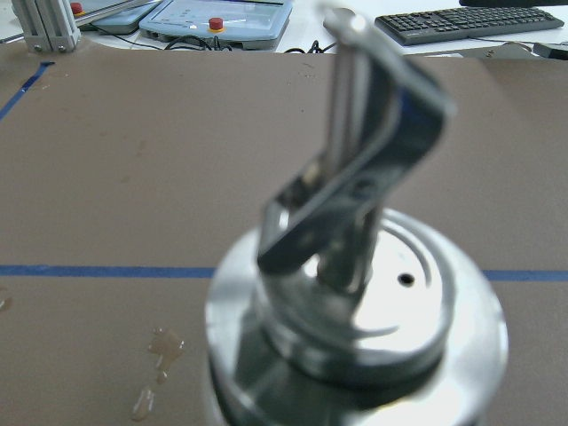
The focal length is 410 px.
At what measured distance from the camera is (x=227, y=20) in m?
0.872

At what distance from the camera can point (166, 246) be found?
0.331 metres

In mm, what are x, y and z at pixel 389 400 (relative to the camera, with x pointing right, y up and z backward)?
(36, -66, -144)

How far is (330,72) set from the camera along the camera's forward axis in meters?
0.560

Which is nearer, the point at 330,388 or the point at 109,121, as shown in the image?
the point at 330,388

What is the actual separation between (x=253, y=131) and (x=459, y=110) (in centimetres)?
25.3

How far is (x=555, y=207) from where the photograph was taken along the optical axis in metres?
0.378

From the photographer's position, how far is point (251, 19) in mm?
881

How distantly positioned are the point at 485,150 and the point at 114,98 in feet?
1.402

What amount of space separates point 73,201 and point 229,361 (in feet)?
0.899

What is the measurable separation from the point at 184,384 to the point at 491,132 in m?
0.413

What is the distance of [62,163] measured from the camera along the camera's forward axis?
40.2cm

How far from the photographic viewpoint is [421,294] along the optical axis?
0.514 feet

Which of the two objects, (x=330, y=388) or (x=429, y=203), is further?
(x=429, y=203)

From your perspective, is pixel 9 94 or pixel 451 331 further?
pixel 9 94

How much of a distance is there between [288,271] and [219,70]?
471mm

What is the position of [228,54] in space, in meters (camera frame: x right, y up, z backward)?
(-0.081, 0.226, -0.591)

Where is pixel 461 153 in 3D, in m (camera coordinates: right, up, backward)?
(0.186, 0.062, -0.435)

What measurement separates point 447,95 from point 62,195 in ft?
1.492

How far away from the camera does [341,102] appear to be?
0.111m

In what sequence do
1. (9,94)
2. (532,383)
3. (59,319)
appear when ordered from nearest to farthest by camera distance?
(532,383) → (59,319) → (9,94)

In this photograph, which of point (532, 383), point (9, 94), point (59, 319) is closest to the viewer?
point (532, 383)

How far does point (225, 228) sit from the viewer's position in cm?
34.6
